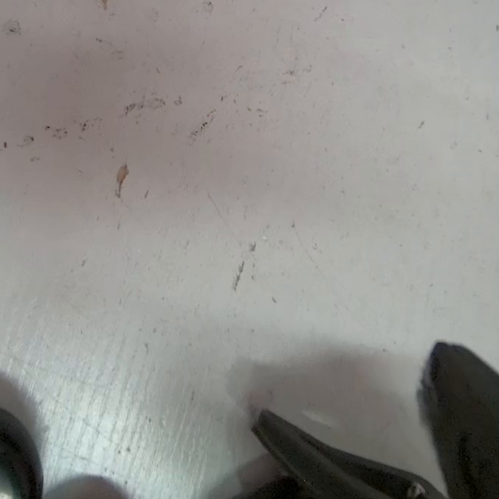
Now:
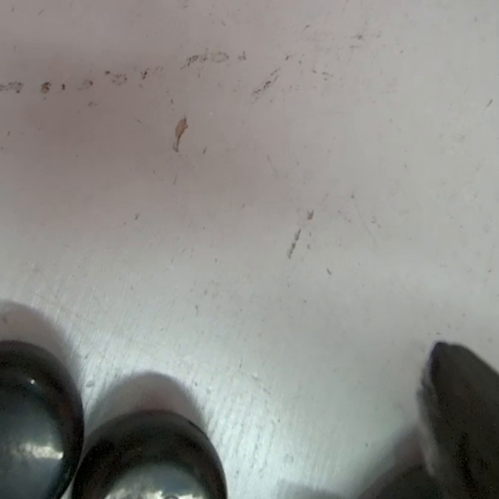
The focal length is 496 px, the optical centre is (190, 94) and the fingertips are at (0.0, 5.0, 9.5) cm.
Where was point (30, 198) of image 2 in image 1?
out of view
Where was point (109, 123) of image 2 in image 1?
[52, 176]
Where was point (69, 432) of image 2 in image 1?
[25, 484]
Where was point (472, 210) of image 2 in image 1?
[410, 228]
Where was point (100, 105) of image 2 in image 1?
[41, 159]
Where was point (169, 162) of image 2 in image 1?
[112, 208]
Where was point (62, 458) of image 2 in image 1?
out of view
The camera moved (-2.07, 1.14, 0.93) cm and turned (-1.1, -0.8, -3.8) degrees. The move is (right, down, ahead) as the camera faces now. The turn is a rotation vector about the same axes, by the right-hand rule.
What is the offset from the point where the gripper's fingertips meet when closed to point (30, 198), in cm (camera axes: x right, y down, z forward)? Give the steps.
Match in image 1: out of view, so can't triangulate
Depth ~ 16.2 cm
Right of the camera ~ -5.2 cm
Down from the camera ~ 3.2 cm
From the fingertips = (right, down, depth) - fingertips = (-5.2, 3.2, 16.2) - (0.0, 5.0, 9.5) = (-5.2, -1.8, 6.7) cm
If I closed now, would that point be between the fingertips? no
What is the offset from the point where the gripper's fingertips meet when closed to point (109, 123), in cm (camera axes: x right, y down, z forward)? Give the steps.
Match in image 1: (52, 176)
Lens distortion: small
With the camera's turn undone = (52, 176) rotated by (1.1, 0.8, 3.8) degrees = (55, 157)
Parallax in x = 55 - 109 = -54 px
Pixels from centre = 55 - 190 = -135 px
Depth = (focal length * move right - pixels from centre * move ahead) / parallax = (496 * (-2.07) - (-135) * 0.93) / (-54) = (-1026.72 - (-125.55)) / (-54) = -901.17 / (-54) = 16.7 cm
Right of the camera = (x - centre x) * depth / focal length = (109 - 190) * 16.7 / 496 = -2.7 cm
Down from the camera = (y - centre y) * depth / focal length = (123 - 94) * 16.7 / 496 = 1.0 cm
From the fingertips = (right, down, depth) - fingertips = (-2.7, 1.0, 16.7) - (0.0, 5.0, 9.5) = (-2.7, -4.0, 7.2) cm
If I closed now, would that point be between the fingertips? no
